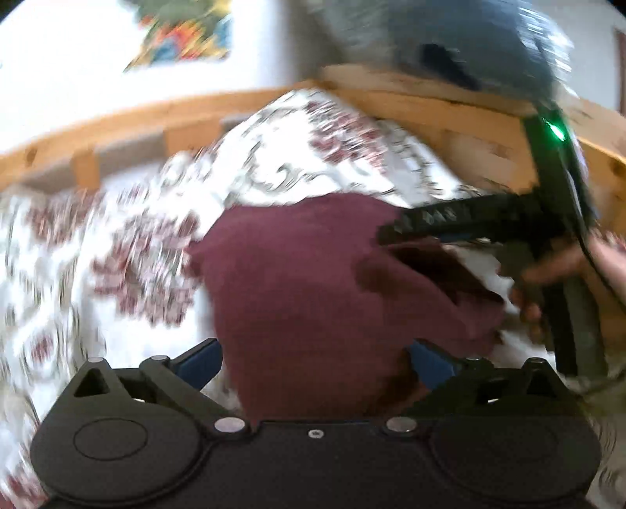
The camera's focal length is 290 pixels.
What's the distance to pixel [520, 139] from the camera position? I need it in mm. Answer: 335 mm
Which one's further back, the floral bedspread seen at [157, 243] or pixel [274, 457]? If it isn't there, say n/a. Answer: the floral bedspread seen at [157, 243]
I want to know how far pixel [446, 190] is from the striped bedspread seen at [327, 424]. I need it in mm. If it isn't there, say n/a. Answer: n/a
Q: distance between the wooden headboard seen at [470, 118] and pixel [87, 240]? I need it in mm. If it isn't there, say n/a. Answer: 599 mm
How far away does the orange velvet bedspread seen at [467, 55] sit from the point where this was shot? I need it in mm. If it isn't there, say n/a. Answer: n/a
